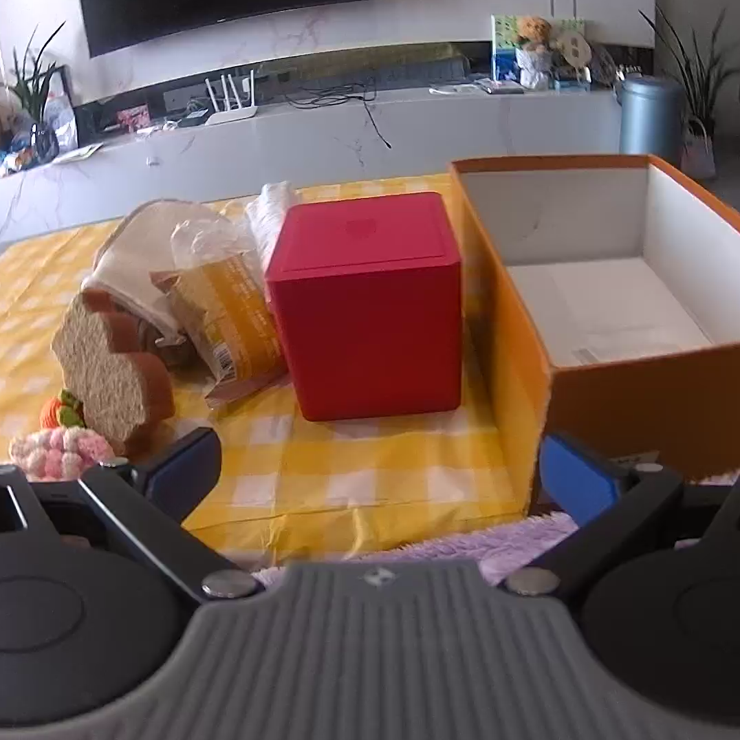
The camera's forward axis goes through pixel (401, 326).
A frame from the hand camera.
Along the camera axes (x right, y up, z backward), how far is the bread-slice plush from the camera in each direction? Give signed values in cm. (-18.6, -4.1, -32.2)
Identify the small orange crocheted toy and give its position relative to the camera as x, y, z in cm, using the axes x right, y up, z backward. (-24.5, -7.3, -33.0)
